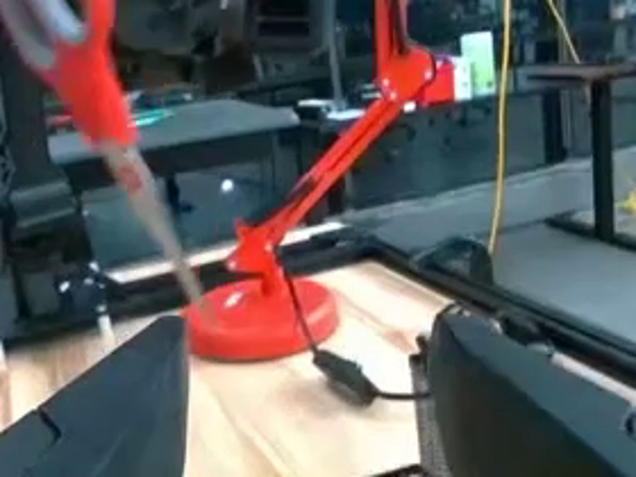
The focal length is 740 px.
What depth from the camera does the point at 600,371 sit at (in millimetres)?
557

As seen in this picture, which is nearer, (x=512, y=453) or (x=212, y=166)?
(x=512, y=453)

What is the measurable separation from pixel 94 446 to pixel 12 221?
0.701 m

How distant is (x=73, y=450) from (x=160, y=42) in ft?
0.868

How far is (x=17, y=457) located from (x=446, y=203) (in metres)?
4.160

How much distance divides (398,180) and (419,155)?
0.677 feet

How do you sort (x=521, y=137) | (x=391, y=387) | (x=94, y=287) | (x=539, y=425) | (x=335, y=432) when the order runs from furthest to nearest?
1. (x=521, y=137)
2. (x=94, y=287)
3. (x=391, y=387)
4. (x=335, y=432)
5. (x=539, y=425)

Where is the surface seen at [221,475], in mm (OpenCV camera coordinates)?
(-63, 153, 475)

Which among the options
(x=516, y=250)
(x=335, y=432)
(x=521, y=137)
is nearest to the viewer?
(x=335, y=432)

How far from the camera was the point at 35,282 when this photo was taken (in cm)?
72.5

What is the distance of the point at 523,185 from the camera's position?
4433 mm

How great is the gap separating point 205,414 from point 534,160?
4.641 m

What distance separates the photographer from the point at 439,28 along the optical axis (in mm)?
3880

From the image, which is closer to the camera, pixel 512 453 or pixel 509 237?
pixel 512 453

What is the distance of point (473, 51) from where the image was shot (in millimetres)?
2706

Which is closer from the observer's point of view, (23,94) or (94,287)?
(23,94)

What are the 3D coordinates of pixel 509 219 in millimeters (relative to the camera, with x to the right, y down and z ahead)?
(959, -100, 3814)

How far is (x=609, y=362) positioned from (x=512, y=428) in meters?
0.513

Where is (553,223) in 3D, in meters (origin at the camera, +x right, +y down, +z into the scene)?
(1.134, -0.075, 3.693)

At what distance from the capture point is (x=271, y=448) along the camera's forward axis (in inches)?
19.68

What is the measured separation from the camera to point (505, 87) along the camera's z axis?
275.8 centimetres

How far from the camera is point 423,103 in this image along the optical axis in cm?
265.3

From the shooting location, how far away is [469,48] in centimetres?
270.0
